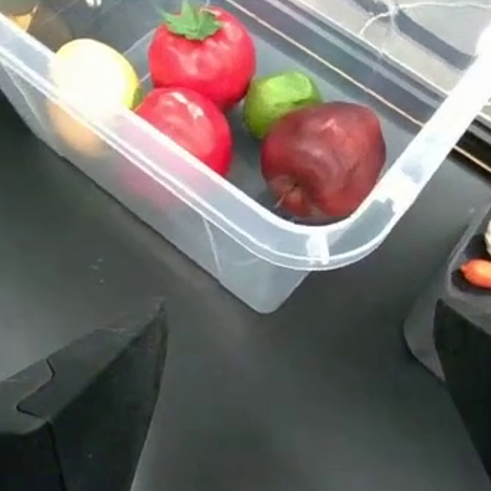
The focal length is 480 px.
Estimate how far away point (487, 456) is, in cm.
8.8
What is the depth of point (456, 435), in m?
0.275
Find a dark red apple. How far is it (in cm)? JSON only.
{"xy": [324, 141], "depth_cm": 26.7}
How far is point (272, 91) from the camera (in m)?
0.304
